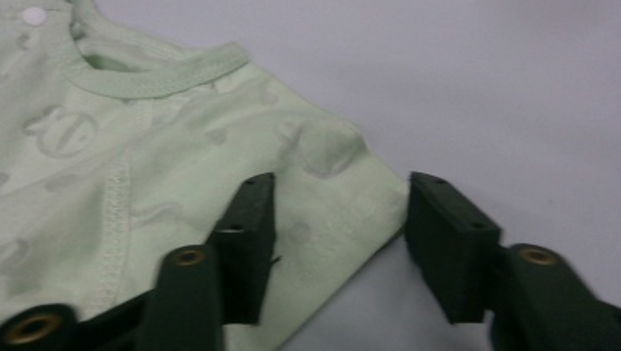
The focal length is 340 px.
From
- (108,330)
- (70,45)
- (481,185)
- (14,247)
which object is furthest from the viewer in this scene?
(70,45)

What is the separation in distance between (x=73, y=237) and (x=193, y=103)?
58 mm

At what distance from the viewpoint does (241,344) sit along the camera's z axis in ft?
0.260

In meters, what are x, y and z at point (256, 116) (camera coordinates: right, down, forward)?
(-0.019, -0.021, 0.117)

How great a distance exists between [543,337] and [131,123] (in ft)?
0.415

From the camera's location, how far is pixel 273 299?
0.083 meters

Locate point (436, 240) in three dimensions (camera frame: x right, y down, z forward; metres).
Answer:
(0.029, 0.015, 0.075)

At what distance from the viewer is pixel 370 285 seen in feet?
0.310

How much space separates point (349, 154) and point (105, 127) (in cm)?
8.5

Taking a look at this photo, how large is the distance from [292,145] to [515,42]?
0.396 ft

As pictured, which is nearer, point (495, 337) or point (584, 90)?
point (495, 337)

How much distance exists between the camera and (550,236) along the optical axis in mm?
107

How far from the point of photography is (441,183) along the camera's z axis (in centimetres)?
8.4

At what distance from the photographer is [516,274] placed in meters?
0.060

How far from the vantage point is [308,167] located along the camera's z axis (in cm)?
10.1

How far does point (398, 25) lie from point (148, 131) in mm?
121

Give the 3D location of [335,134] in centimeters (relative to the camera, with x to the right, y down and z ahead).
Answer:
(0.8, -1.3, 10.5)

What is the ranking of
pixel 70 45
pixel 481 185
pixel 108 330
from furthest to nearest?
pixel 70 45 > pixel 481 185 > pixel 108 330

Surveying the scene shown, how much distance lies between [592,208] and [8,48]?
0.245 metres

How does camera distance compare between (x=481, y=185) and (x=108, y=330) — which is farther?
(x=481, y=185)

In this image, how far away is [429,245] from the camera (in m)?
0.079

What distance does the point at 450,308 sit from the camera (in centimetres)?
7.2

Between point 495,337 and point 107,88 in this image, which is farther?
point 107,88
